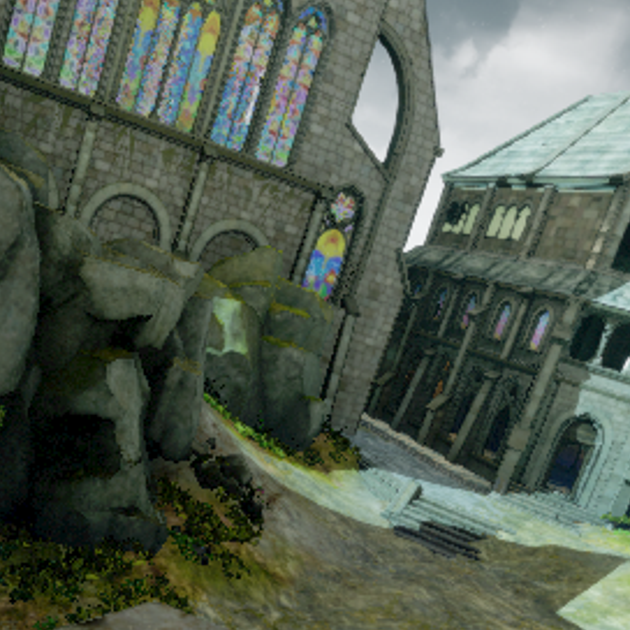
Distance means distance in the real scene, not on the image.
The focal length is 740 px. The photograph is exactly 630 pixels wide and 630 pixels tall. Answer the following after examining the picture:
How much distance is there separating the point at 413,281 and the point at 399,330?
119 inches

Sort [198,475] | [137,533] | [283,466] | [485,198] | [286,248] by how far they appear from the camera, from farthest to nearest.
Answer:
[485,198] → [286,248] → [283,466] → [198,475] → [137,533]

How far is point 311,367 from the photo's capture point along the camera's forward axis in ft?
104

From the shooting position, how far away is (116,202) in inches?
1205

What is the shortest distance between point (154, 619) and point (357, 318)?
34240 millimetres

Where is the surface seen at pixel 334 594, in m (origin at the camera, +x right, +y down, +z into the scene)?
(0.50, 7.92, 20.39)

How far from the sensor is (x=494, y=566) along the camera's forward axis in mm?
25752

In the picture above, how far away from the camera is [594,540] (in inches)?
1223

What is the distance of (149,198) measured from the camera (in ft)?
101

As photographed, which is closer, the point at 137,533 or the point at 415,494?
the point at 137,533

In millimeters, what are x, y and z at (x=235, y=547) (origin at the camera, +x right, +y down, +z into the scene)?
(-2205, 6383, 19443)

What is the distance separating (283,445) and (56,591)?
1585 cm

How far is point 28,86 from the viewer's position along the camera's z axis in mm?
28104

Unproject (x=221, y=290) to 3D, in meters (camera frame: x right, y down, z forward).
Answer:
(-3.84, -0.82, 29.34)

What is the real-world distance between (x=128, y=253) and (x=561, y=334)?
851 inches

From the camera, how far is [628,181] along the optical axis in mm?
36353

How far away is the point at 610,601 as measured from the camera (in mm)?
23715

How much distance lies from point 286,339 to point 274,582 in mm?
13120

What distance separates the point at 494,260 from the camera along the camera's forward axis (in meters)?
41.7

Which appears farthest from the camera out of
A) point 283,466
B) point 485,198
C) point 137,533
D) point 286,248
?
point 485,198

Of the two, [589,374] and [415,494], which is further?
[589,374]

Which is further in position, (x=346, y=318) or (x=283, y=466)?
(x=346, y=318)

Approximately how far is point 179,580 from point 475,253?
30578mm
